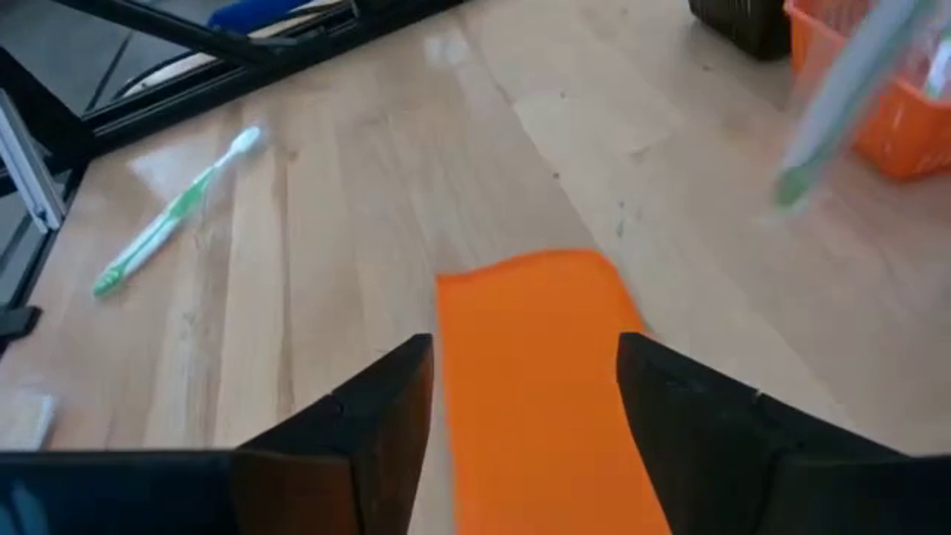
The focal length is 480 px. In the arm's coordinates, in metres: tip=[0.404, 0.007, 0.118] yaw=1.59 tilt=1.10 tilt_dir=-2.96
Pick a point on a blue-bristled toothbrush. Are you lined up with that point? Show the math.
Blue-bristled toothbrush: at (137, 253)
Spot straight below the gripper: (589, 495)
Gap right in the image ≈ -0.316 m
Gap up in the image ≈ 0.196 m
Image right, in the arm's axes = (cos(yaw), sin(yaw)) = (cos(1.59), sin(1.59)) = (-0.019, 1.000)
Image up, in the arm's axes = (-sin(yaw), cos(yaw)) = (-1.000, -0.019)
Move = gap right × image right + gap up × image up = -0.316 × (-0.019, 1.000) + 0.196 × (-1.000, -0.019) = (-0.190, -0.320) m
Goal = tip + move = (0.404, 0.007) + (-0.190, -0.320) = (0.214, -0.313) m
Length of the move = √((-0.190)² + (-0.320)²) = 0.372 m
Lined up (within 0.02 m)? 0.372 ≥ 0.02, so no
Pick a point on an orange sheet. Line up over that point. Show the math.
Orange sheet: at (537, 312)
Spot straight below the gripper: (589, 495)
Gap right in the image ≈ -0.012 m
Gap up in the image ≈ 0.089 m
Image right, in the arm's axes = (cos(yaw), sin(yaw)) = (cos(1.59), sin(1.59)) = (-0.019, 1.000)
Image up, in the arm's axes = (-sin(yaw), cos(yaw)) = (-1.000, -0.019)
Move = gap right × image right + gap up × image up = -0.012 × (-0.019, 1.000) + 0.089 × (-1.000, -0.019) = (-0.089, -0.014) m
Goal = tip + move = (0.404, 0.007) + (-0.089, -0.014) = (0.315, -0.007) m
Length of the move = √((-0.089)² + (-0.014)²) = 0.090 m
Lined up before moving (within 0.02 m)? 0.090 ≥ 0.02, so no
